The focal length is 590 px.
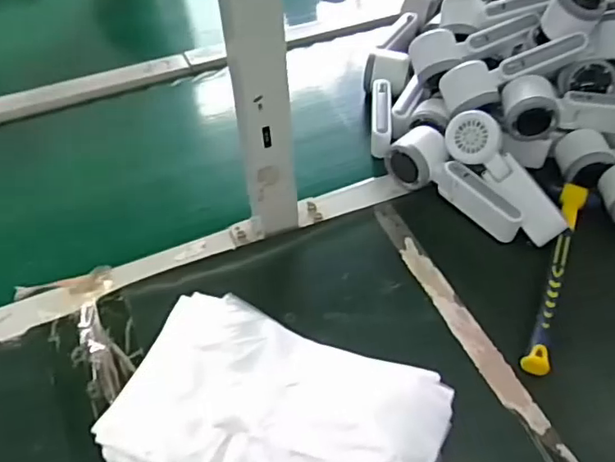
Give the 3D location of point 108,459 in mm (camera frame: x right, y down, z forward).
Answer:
(-143, 165, 435)

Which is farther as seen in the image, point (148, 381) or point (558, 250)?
point (558, 250)

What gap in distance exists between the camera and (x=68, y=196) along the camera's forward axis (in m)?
0.725

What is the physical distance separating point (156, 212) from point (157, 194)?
0.021m

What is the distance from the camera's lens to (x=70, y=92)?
2.578 feet

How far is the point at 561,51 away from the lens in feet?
2.082

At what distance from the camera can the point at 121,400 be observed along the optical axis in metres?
0.448

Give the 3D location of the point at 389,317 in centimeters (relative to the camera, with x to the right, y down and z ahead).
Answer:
(7.9, 8.4, 56.1)

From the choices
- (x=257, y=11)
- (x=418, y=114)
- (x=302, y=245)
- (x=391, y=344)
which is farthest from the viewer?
(x=418, y=114)

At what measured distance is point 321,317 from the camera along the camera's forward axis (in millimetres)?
563

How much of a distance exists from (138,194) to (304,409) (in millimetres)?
378

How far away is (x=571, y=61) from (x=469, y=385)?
1.336ft

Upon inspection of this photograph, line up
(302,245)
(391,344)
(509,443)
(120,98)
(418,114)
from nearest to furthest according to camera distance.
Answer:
(509,443), (391,344), (302,245), (418,114), (120,98)

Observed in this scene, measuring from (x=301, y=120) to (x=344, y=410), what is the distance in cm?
46.7

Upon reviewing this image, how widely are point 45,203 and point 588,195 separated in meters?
0.629

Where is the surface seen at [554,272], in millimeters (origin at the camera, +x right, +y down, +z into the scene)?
(247, 42, 569)

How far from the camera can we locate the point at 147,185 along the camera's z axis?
71.3 centimetres

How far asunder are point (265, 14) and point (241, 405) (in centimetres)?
29.1

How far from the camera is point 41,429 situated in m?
0.508

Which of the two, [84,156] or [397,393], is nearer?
[397,393]

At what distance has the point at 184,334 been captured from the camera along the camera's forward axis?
1.580ft

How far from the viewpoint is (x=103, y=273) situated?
60.4cm

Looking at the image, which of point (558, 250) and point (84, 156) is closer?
point (558, 250)
